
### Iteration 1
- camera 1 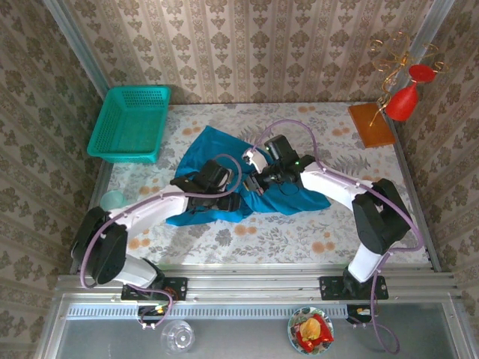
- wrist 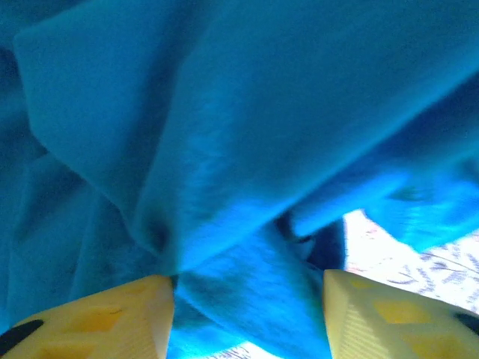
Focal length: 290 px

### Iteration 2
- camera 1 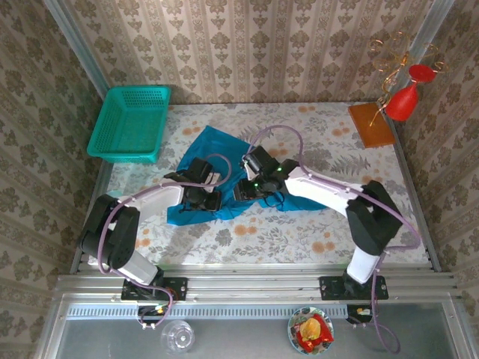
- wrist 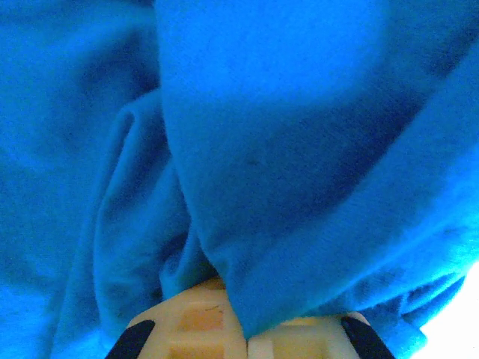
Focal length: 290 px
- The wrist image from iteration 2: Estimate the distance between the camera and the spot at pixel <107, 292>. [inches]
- 3.6 in.
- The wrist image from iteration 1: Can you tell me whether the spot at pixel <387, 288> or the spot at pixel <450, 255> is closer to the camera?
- The nearer one is the spot at pixel <387, 288>.
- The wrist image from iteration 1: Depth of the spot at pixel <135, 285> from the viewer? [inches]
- I'd say 3.2 in.
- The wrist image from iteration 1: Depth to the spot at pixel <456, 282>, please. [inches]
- Roughly 8.5 in from the viewpoint.
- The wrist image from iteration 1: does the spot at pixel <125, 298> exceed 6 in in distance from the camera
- no
